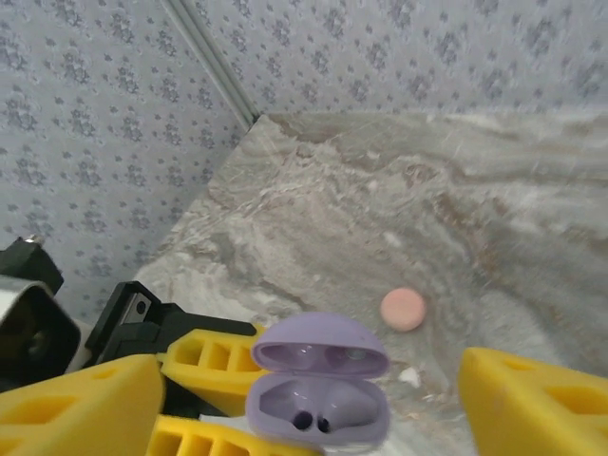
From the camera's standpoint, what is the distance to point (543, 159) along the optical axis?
0.47 meters

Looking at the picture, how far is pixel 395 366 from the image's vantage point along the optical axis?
0.40m

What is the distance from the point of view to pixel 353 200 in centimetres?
56.9

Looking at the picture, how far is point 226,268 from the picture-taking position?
59.6 cm

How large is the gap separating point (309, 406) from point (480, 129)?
0.54 meters

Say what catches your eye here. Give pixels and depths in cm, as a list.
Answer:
- open charging case (318, 404): 12.2 cm

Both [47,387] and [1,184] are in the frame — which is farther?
[1,184]

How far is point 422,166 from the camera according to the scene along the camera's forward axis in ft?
1.82

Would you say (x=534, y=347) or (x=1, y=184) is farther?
(x=1, y=184)

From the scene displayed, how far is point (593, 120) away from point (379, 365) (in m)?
0.53

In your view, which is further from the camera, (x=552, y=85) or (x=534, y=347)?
(x=552, y=85)

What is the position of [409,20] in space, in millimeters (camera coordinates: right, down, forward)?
(152, -303, 535)

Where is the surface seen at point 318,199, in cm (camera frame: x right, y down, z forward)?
(2.2, -4.6, 60.3)

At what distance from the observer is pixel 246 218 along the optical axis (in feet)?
2.14

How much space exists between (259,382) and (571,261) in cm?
39.1

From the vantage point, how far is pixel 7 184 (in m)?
0.57

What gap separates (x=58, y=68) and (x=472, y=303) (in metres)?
0.70

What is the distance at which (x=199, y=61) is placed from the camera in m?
0.79
